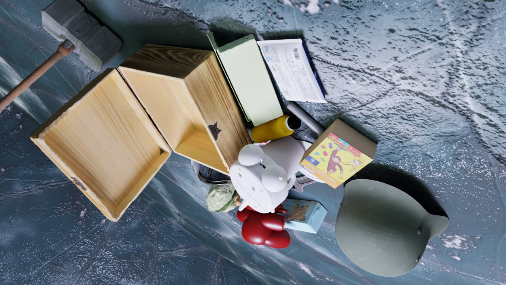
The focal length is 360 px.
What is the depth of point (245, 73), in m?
0.647
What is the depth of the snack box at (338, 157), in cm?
69.5
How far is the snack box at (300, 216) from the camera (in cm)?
105.6
